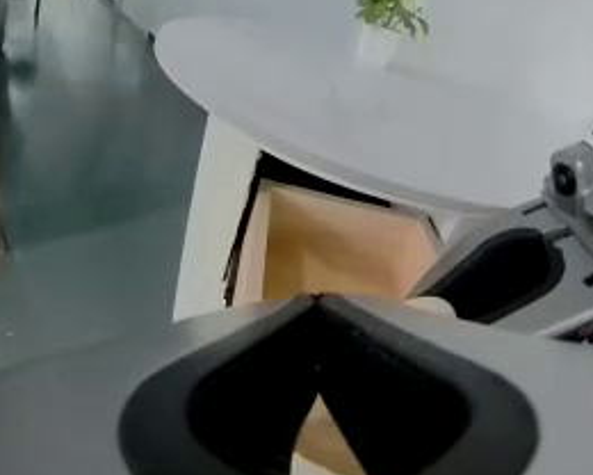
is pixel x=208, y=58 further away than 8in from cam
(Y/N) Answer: Y
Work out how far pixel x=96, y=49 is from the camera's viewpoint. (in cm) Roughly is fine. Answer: 204cm
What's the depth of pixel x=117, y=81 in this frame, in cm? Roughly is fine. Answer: 182cm
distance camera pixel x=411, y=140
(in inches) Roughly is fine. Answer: 11in
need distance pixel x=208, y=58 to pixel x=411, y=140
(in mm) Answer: 211mm
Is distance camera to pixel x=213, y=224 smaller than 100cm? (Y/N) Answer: Y
